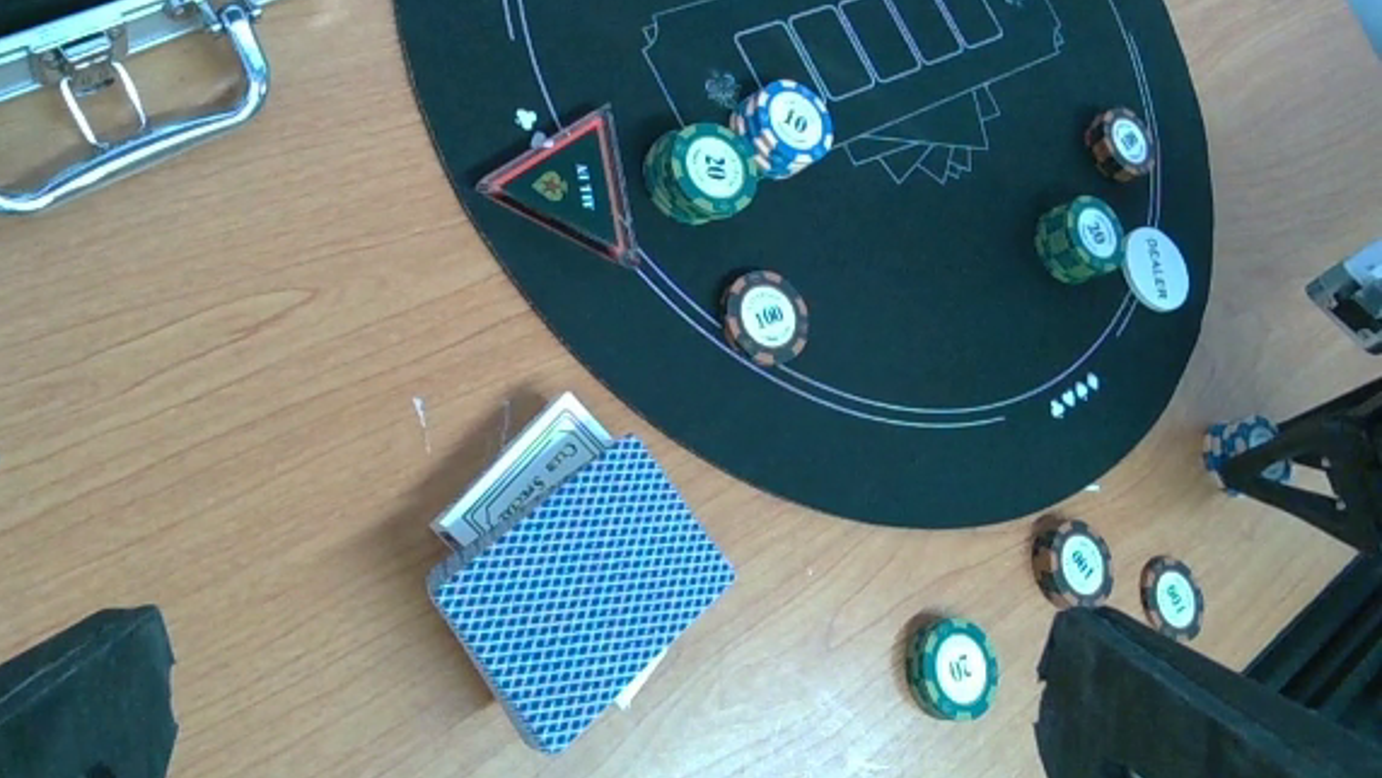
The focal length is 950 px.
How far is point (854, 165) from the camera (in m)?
0.44
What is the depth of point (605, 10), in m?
0.41
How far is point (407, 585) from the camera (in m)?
0.31
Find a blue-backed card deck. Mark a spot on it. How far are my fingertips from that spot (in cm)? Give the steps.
Where the fingertips would meet: at (606, 669), depth ~ 9.5 cm
Blue-backed card deck: at (573, 590), depth ~ 29.9 cm
Forward = object depth - fingertip depth = 29.9 - 9.5 = 20.4 cm
Right of the fingertips ~ -0.9 cm
Down from the fingertips ~ 4.8 cm
Straight-line distance = sqrt(forward**2 + right**2 + down**2) = sqrt(20.4**2 + (-0.9)**2 + 4.8**2) = 21.0 cm
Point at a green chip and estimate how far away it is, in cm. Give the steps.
Position in the image: (950, 663)
Edges: (953, 619), (953, 718)
Apparent span = 718 - 619 = 99 px
Actual span ~ 3.8 cm
Distance from the camera = focal length * actual span / apparent span = 950 * 3.8 / 99 = 36.5 cm
